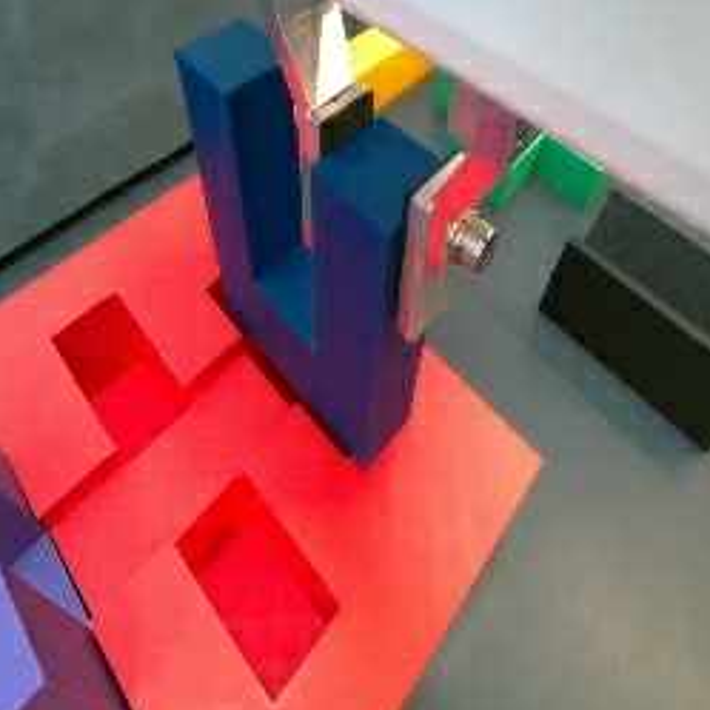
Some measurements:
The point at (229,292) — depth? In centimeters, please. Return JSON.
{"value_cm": 22.3}
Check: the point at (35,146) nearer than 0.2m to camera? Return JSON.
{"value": false}
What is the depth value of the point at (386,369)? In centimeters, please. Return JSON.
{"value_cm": 15.8}
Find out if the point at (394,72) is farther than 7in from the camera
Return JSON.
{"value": true}
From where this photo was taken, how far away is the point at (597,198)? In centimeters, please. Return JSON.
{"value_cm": 38.0}
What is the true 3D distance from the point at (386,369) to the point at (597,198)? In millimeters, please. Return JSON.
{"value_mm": 314}
